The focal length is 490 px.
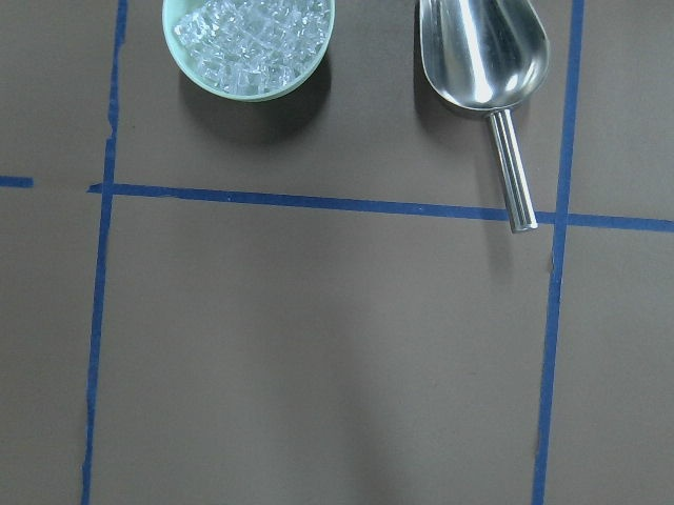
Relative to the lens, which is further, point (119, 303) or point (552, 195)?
point (119, 303)

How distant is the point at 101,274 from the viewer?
0.443 meters

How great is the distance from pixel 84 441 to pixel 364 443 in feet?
0.839

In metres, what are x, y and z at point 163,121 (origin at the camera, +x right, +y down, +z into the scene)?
(-0.157, -0.117, 0.438)

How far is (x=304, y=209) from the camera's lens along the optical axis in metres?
0.429

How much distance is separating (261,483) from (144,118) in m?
0.344

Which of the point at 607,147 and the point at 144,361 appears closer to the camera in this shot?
the point at 607,147

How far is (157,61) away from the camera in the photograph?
43.8 centimetres

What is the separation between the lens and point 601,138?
41.1 cm

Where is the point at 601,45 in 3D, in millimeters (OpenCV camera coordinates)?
(223, -174, 411)

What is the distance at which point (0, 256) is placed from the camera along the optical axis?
1.474 ft

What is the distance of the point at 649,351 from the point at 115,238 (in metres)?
0.475

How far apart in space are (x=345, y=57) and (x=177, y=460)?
389mm

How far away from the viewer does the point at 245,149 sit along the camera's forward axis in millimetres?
433

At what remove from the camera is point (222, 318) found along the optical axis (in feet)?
1.427

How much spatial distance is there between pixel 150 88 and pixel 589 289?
423 mm

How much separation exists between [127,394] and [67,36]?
33.1 centimetres

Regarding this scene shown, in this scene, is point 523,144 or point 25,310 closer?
point 523,144

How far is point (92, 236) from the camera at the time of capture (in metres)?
0.443

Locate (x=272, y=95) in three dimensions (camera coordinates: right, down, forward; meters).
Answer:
(-0.051, -0.120, 0.376)

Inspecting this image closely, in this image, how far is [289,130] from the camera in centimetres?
43.0
